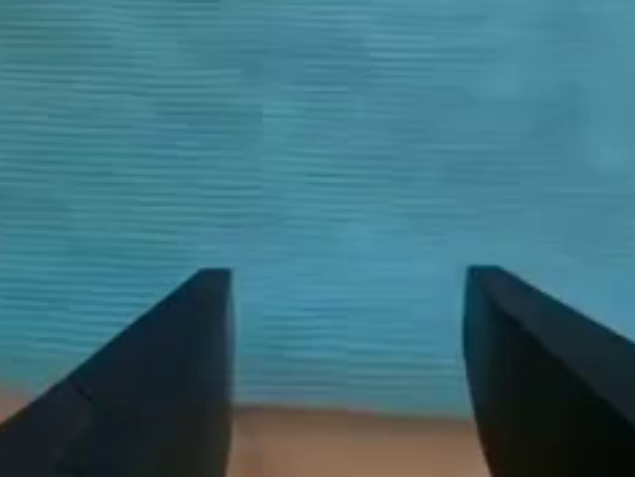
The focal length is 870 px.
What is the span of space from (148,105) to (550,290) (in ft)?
0.26

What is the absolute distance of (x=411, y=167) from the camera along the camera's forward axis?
157 mm

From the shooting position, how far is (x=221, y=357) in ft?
0.29

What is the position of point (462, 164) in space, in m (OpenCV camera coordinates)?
(0.026, -0.014, 0.157)

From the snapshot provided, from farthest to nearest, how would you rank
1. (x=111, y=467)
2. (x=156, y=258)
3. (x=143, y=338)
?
(x=156, y=258) > (x=143, y=338) > (x=111, y=467)

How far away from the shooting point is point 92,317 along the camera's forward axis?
0.497 ft

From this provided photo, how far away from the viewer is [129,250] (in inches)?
6.04

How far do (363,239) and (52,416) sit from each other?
9.2cm

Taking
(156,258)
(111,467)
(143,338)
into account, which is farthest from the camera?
(156,258)

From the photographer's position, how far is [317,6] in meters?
0.16

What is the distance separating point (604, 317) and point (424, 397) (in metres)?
0.03

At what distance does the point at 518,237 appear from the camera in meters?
0.15

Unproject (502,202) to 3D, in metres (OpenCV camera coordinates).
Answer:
(0.033, -0.007, 0.156)

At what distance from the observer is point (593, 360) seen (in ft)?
0.26

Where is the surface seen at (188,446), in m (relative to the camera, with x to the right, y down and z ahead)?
(-0.011, 0.018, 0.077)

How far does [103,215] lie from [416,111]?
0.06m

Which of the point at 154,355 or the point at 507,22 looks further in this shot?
the point at 507,22

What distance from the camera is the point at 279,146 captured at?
0.515ft

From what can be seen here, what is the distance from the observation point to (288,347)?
0.15 meters

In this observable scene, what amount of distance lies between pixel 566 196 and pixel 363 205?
0.118ft

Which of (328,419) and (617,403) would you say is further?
(328,419)

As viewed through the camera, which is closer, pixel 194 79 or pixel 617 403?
pixel 617 403

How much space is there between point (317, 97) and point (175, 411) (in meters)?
0.10
